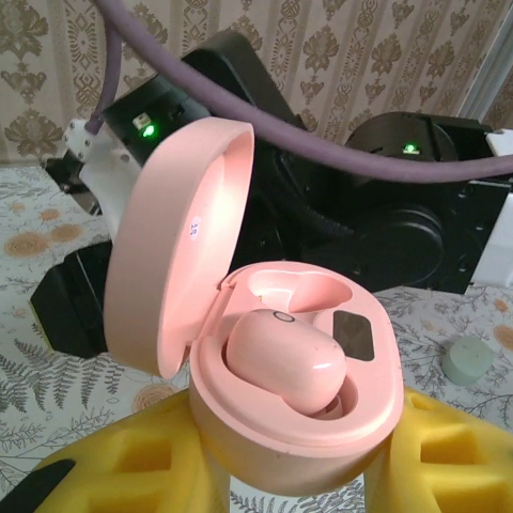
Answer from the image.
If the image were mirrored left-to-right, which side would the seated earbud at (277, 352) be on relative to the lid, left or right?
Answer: left
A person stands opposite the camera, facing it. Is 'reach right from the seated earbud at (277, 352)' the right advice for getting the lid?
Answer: yes
